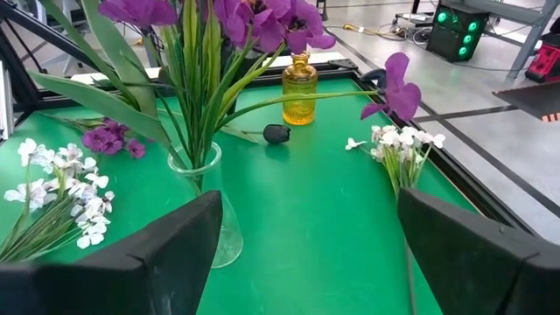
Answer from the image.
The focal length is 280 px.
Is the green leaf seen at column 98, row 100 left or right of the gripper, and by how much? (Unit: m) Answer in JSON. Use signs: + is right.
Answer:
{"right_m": -0.109}
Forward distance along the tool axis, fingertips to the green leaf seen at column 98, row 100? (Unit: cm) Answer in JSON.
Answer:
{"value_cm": 5.9}
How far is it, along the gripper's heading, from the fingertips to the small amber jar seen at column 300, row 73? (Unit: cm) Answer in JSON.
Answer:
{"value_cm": 43.1}
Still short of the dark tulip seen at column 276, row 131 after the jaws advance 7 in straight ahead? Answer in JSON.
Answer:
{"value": true}
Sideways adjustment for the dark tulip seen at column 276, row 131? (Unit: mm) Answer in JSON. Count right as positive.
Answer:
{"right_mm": -14}
